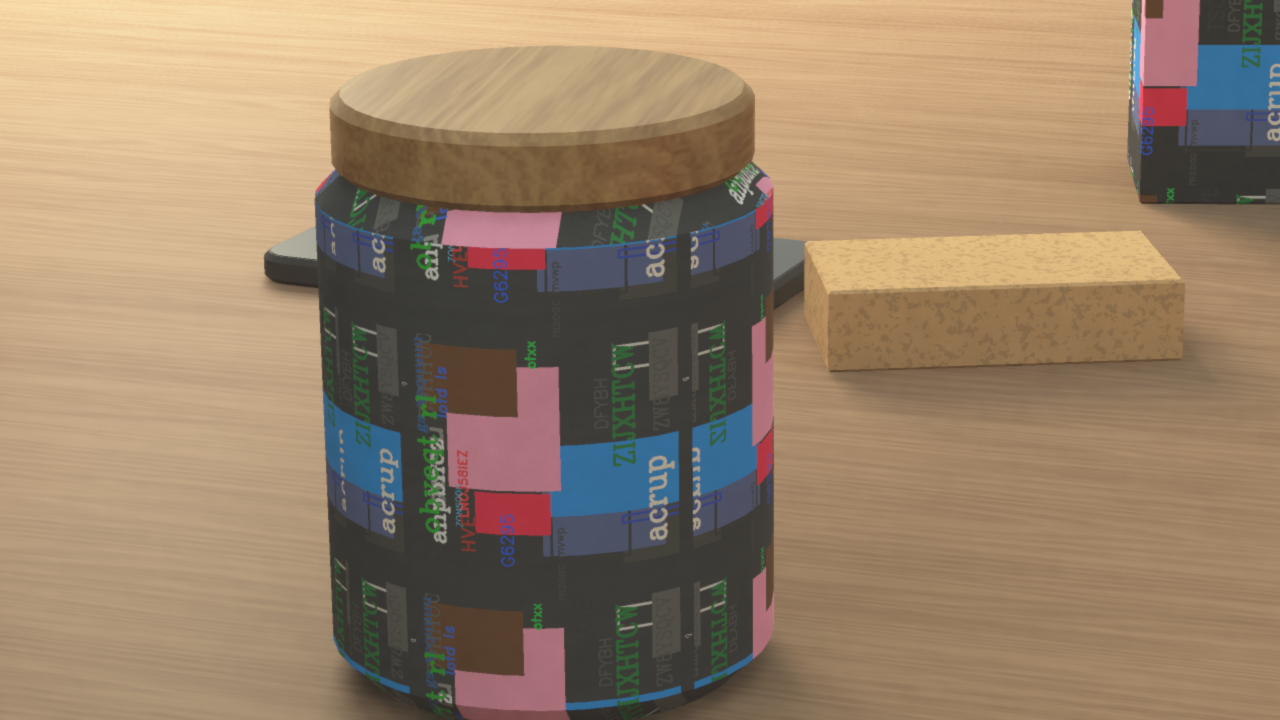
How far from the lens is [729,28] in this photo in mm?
1270

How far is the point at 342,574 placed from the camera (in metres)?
0.646

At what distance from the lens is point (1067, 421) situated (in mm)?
807

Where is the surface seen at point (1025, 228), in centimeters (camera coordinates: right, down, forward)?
(11.4, -3.9, 98.1)

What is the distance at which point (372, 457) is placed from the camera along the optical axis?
0.626 metres

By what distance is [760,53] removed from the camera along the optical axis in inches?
48.23

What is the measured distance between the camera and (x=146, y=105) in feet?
3.789

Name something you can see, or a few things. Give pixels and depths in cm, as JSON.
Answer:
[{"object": "box", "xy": [992, 301], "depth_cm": 84.5}]

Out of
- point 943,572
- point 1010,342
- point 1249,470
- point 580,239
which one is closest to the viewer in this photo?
point 580,239

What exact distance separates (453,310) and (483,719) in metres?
0.082

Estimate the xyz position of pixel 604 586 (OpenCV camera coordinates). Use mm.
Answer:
(-7, 42, 620)

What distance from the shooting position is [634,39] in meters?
1.252

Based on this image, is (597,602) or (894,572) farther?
(894,572)

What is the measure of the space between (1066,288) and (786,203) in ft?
0.598

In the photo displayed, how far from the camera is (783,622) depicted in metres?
0.684

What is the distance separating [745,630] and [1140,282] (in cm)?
24.0

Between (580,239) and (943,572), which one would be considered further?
(943,572)

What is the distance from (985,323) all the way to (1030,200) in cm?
17.4
